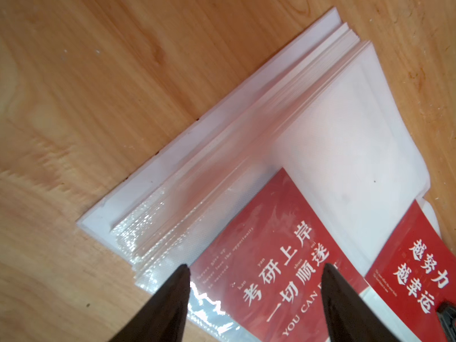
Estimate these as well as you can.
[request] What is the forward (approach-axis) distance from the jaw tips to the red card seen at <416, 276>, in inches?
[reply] roughly 3.0 inches
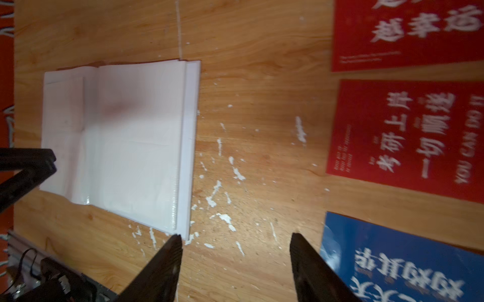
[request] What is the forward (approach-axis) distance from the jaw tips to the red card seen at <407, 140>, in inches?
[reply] roughly 3.2 inches
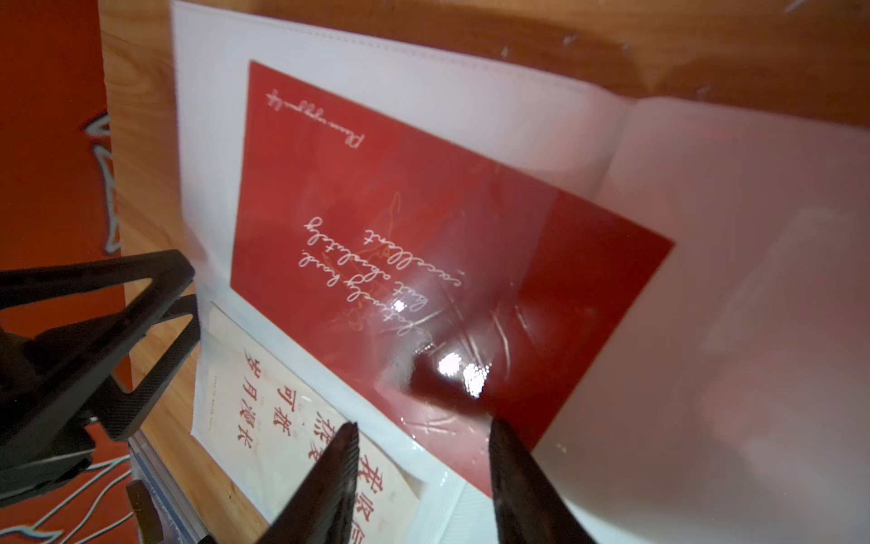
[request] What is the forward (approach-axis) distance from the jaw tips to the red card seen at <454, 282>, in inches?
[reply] roughly 1.0 inches
